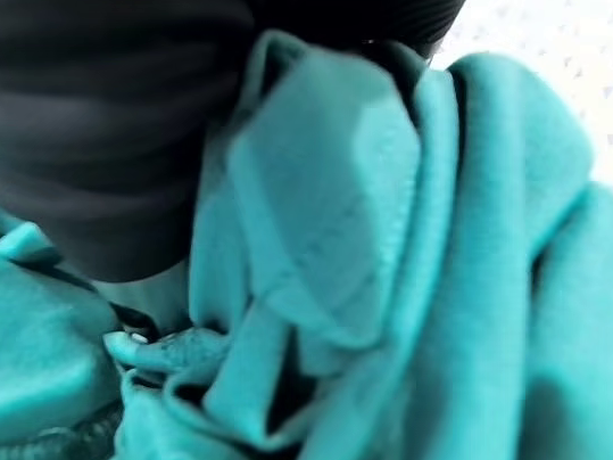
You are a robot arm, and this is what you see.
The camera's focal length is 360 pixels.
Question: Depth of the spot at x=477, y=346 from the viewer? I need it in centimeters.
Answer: 6.3 centimeters or so.

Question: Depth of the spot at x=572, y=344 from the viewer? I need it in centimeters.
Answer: 6.2 centimeters or so.

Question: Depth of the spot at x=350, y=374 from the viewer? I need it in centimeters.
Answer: 6.8 centimeters or so.

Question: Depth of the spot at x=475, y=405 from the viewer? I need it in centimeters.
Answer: 5.8 centimeters or so.

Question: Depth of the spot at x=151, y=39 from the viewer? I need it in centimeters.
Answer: 6.7 centimeters or so.

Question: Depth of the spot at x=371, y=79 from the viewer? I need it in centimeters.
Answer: 7.0 centimeters or so.

